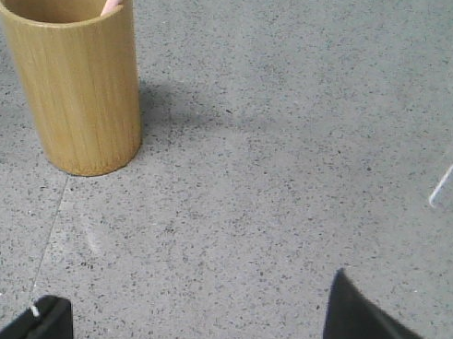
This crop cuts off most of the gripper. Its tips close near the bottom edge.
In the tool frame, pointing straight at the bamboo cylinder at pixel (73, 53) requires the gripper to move up.
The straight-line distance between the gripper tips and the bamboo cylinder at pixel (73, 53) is 203 millimetres.
